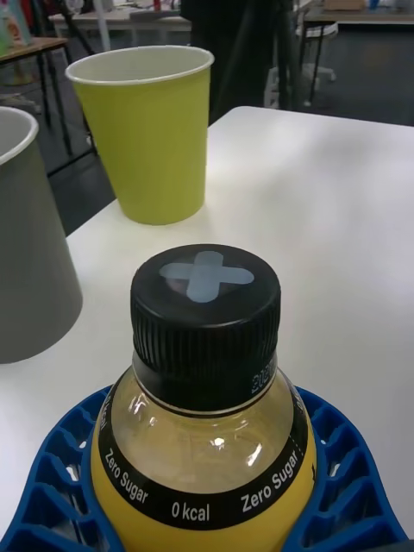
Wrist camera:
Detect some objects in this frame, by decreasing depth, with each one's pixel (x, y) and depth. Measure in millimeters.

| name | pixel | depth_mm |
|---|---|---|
| green cup | [146, 109] | 430 |
| gray cup | [40, 296] | 366 |

